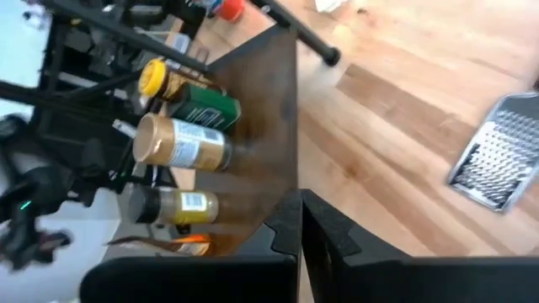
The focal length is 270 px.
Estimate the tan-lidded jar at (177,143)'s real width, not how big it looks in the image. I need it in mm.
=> 53
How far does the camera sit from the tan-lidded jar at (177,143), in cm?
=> 31.2
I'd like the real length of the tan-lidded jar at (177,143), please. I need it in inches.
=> 4.7
